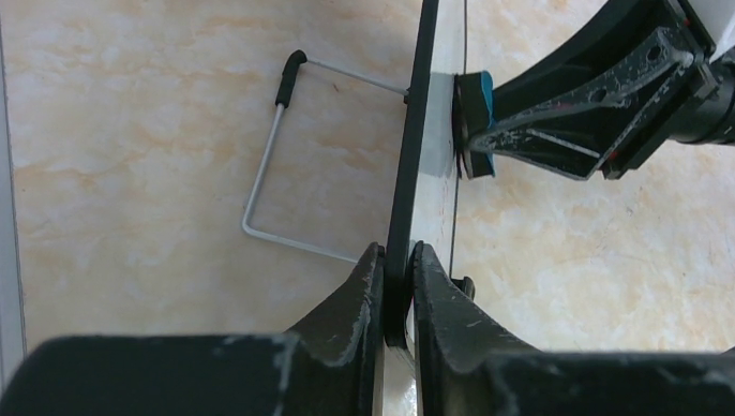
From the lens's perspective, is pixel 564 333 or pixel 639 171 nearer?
pixel 564 333

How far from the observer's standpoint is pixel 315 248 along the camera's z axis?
1.033 ft

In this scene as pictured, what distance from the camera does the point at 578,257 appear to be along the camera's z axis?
0.413 metres

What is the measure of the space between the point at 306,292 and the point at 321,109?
0.141 metres

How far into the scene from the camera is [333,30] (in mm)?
393

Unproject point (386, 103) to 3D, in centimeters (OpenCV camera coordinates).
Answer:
(1.6, -8.8, 38.6)

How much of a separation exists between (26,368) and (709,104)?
0.301 meters

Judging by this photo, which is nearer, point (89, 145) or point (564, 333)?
point (89, 145)

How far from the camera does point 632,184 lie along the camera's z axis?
0.484m

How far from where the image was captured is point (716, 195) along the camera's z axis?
54.6 cm

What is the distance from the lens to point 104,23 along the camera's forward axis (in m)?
0.316

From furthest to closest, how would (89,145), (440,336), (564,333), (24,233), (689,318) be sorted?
(689,318) > (564,333) > (89,145) > (24,233) > (440,336)

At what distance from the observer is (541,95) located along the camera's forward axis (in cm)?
26.8

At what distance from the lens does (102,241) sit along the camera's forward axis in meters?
0.270

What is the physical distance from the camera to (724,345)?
45.1 cm

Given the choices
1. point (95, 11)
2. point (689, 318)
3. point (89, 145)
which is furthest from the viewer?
point (689, 318)

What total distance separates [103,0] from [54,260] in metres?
0.180

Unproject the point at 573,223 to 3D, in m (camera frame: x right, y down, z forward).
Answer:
(0.196, 0.015, 0.426)

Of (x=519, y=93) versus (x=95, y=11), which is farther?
(x=95, y=11)

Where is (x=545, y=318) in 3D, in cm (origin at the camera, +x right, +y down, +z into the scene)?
(14.7, 9.1, 37.3)

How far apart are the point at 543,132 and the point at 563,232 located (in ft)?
0.591

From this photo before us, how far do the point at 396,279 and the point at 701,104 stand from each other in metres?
0.204

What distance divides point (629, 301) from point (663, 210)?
139 mm
